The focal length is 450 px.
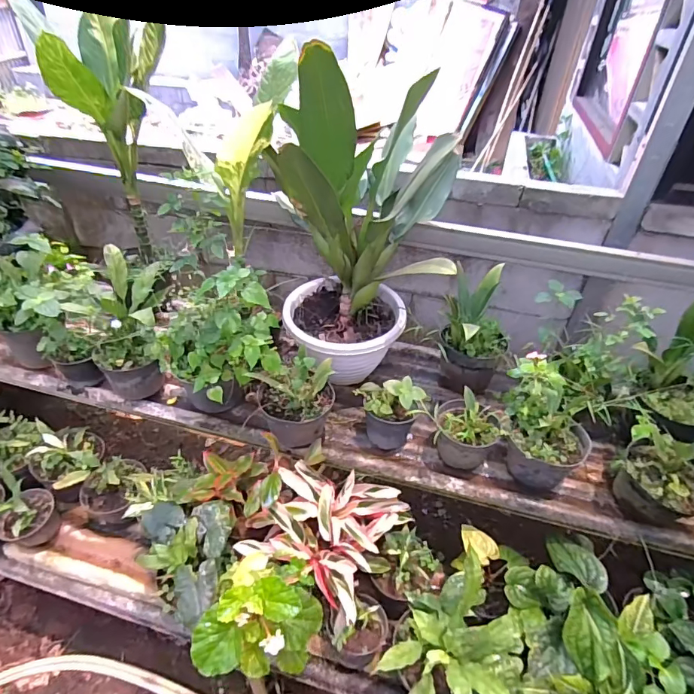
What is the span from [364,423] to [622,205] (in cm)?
110.7

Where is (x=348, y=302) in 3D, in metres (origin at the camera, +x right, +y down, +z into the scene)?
(0.005, -0.120, 1.221)

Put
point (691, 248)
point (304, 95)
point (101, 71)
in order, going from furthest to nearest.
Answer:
point (691, 248) → point (101, 71) → point (304, 95)

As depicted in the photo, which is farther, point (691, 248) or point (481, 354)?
point (691, 248)

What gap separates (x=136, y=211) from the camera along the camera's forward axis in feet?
4.602

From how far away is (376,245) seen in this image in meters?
1.112

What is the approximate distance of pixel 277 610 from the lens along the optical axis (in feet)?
2.504

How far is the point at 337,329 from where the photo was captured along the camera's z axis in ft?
3.959

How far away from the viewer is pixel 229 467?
1.057 m

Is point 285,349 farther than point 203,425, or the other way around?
point 285,349

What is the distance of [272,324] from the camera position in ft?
3.729

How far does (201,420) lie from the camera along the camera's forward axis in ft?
3.793

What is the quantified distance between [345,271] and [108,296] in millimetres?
619

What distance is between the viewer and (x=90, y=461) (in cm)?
115.0

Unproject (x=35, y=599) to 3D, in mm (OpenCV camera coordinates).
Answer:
(-1051, 851, 1504)

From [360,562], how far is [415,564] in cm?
15.1

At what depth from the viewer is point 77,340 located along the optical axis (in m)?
1.181

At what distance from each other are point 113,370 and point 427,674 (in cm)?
97.0

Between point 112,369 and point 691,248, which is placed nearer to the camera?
point 112,369

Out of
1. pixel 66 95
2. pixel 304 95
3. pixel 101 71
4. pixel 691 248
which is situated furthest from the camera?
pixel 691 248

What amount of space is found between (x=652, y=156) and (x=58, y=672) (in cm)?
237.8

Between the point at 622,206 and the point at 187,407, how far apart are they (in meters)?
1.487

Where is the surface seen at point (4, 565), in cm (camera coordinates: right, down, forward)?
(-90.1, 57.6, 117.5)
